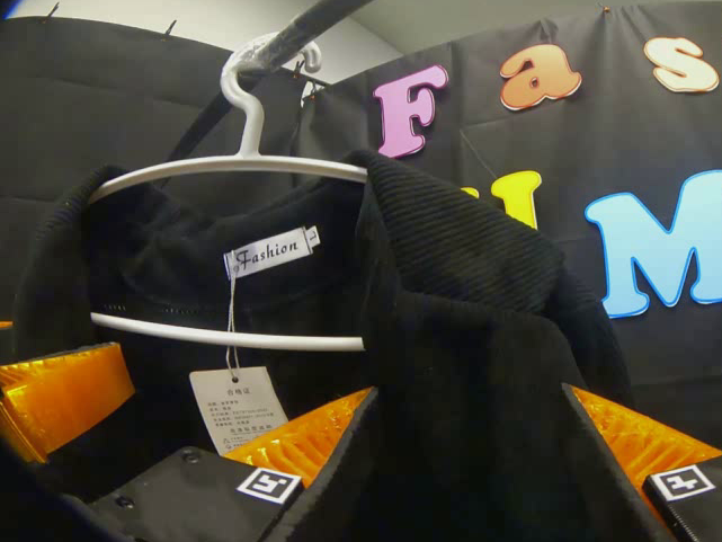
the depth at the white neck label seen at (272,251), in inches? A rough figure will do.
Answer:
7 inches
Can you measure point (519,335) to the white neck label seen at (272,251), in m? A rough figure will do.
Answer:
0.13 meters
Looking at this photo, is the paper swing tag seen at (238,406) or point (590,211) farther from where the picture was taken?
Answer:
point (590,211)
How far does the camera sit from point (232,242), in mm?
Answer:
189 millimeters
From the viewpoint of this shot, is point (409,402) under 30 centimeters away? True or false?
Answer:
true
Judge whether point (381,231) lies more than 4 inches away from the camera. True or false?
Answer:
true
